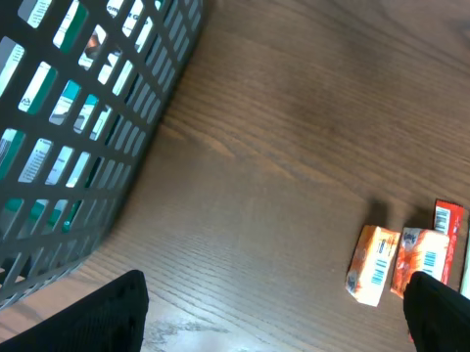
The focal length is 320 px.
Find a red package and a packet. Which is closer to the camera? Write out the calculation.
Red package: pixel (448, 210), depth ≈ 36.0 cm
Packet: pixel (379, 240), depth ≈ 30.8 cm
Compare the depths: 30.8 < 36.0
Closer to the camera: packet
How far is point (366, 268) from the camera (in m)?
0.306
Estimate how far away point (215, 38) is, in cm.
38.5
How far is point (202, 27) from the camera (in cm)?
38.6
